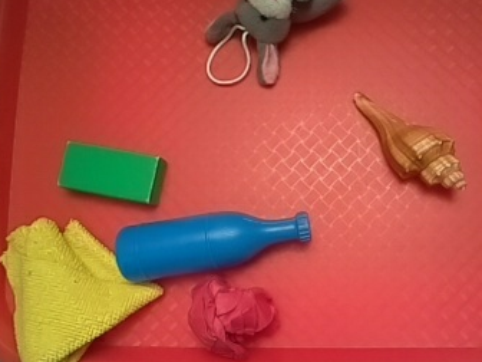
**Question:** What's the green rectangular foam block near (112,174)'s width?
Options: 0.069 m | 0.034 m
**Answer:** 0.034 m

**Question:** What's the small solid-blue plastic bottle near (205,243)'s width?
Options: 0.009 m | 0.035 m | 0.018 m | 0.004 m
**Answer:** 0.035 m

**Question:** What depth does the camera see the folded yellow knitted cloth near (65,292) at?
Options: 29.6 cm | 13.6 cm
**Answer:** 29.6 cm

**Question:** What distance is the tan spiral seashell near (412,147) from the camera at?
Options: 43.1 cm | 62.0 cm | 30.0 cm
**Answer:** 30.0 cm

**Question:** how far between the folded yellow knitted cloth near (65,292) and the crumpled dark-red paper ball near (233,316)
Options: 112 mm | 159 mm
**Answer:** 112 mm

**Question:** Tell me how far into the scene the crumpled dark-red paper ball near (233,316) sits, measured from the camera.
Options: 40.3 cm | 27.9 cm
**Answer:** 27.9 cm

